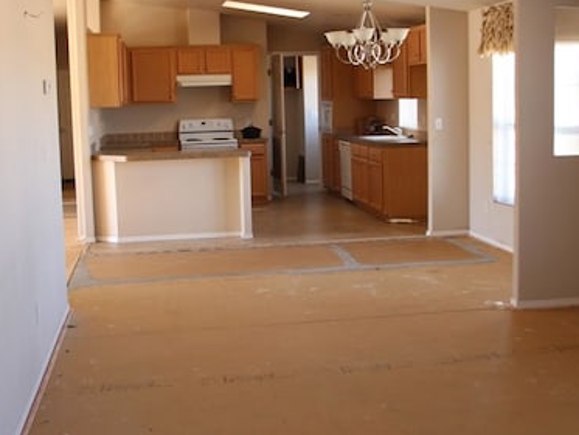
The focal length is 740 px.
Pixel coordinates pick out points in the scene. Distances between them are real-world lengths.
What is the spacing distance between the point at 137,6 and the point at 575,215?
6818mm

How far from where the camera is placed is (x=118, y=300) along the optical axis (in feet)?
17.5

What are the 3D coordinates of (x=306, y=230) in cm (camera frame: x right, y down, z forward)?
(18, 14, 791)

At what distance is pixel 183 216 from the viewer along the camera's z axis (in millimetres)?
7548

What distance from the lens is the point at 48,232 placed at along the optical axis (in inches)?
167

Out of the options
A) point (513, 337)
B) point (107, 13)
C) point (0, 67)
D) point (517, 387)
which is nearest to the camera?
point (0, 67)

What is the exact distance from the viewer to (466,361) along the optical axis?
402cm

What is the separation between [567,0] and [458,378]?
2.57 meters

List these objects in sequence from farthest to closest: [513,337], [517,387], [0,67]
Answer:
[513,337], [517,387], [0,67]

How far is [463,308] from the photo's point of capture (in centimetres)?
501

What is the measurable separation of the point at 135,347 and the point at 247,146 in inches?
222

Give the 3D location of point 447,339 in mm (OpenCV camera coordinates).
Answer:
(921, 707, 4374)

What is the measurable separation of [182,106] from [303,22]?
200 cm

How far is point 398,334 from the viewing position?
4470 mm

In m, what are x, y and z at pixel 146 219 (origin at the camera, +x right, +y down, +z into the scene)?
(-1.45, 0.02, 7.52)

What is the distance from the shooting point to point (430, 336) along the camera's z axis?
4435 mm

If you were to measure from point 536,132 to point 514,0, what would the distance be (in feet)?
2.80

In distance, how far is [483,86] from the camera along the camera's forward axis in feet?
23.2

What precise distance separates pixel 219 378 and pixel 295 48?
25.2 ft

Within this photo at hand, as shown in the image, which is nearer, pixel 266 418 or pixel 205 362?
pixel 266 418

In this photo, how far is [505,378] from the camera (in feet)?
12.4

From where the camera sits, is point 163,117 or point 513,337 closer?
point 513,337

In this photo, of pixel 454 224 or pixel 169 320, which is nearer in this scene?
pixel 169 320
